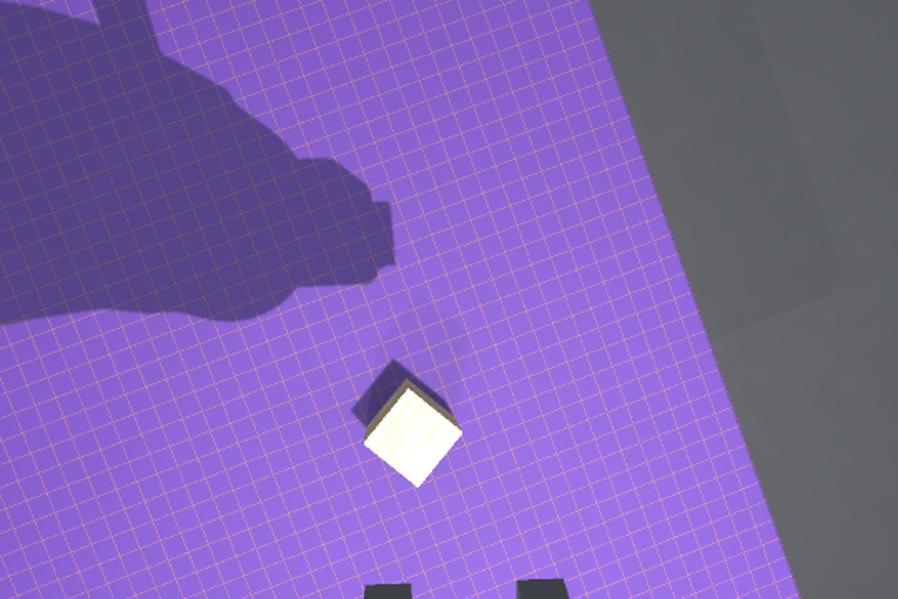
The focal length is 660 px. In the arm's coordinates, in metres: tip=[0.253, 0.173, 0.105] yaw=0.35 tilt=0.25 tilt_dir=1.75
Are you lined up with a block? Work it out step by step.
Block: at (411, 433)
Where the gripper would land: (424, 426)
Gap right in the picture ≈ -0.008 m
Gap up in the picture ≈ -0.004 m
Picture right, in the arm's axes = (cos(yaw), sin(yaw)) = (cos(0.35), sin(0.35)) = (0.939, 0.343)
Picture up, in the arm's axes = (-sin(yaw), cos(yaw)) = (-0.343, 0.939)
Move = gap right * picture right + gap up * picture up = -0.008 * (0.939, 0.343) + (-0.004) * (-0.343, 0.939) = (-0.006, -0.007) m
New position = tip + move = (0.253, 0.173) + (-0.006, -0.007) = (0.247, 0.166) m
Length of the move = sqrt((-0.006)^2 + (-0.007)^2) = 0.009 m
Lined up (within 0.02 m)? 0.009 < 0.02, so yes
